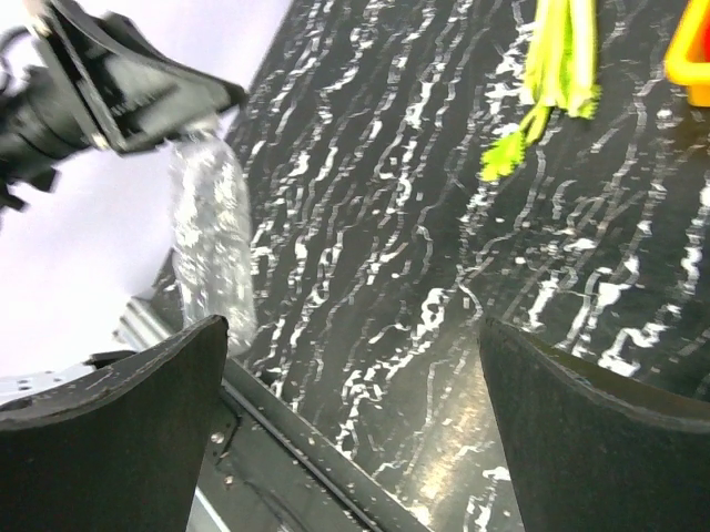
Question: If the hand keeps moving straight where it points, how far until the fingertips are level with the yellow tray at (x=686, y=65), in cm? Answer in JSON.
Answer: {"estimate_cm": 23.6}

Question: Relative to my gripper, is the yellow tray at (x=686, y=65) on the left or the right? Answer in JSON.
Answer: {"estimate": "right"}

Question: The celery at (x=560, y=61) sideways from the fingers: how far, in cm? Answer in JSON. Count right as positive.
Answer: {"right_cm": 20.1}

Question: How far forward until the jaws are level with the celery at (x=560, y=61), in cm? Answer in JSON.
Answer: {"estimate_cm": 34.8}

